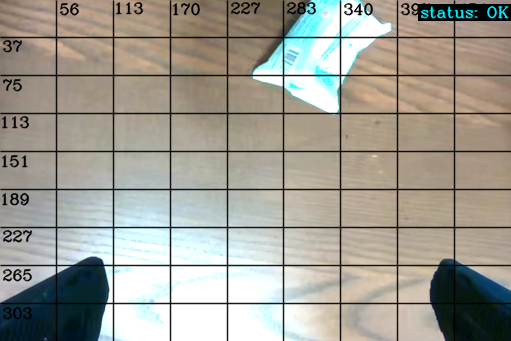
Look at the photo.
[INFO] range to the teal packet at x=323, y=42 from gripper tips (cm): 26.8
